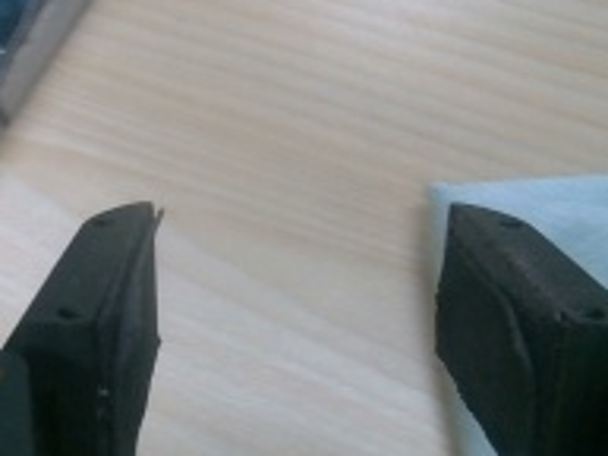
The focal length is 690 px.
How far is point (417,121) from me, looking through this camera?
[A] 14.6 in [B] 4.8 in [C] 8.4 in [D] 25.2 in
C
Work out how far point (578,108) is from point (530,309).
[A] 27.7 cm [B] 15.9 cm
B
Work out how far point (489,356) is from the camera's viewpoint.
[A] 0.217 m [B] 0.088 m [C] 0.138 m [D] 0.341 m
B
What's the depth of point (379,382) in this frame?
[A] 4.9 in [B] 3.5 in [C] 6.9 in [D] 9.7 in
C
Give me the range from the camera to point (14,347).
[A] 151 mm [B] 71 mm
B
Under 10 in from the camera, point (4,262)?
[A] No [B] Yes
B
